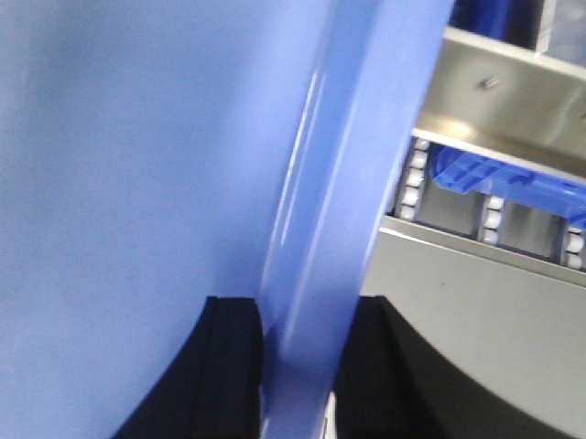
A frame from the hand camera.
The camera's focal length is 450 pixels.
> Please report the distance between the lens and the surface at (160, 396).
75 mm.
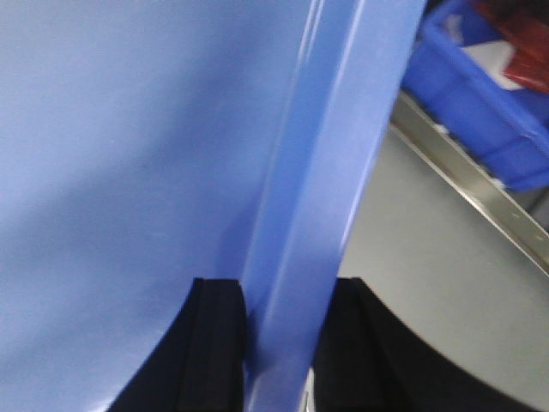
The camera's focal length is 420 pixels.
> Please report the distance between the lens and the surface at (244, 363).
101 mm.
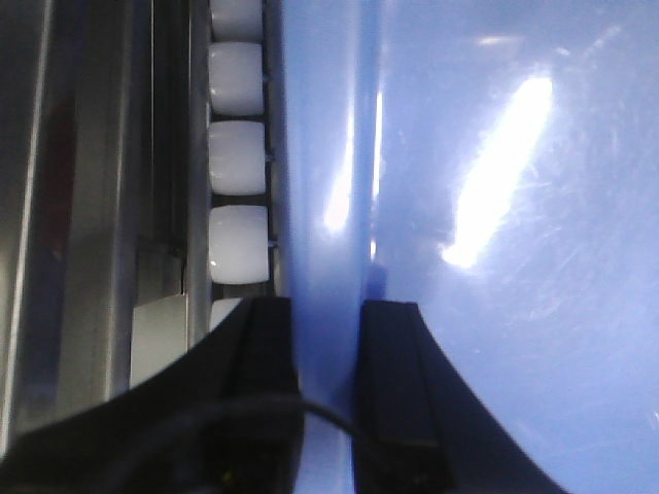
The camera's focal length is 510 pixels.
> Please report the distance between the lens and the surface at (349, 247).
106 mm.
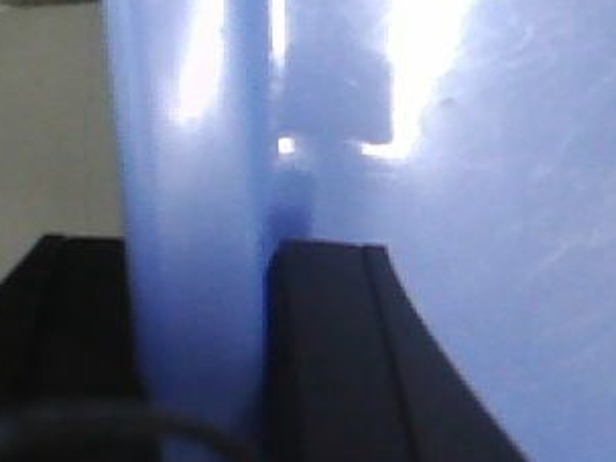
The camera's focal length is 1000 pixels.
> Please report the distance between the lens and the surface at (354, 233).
152 mm.
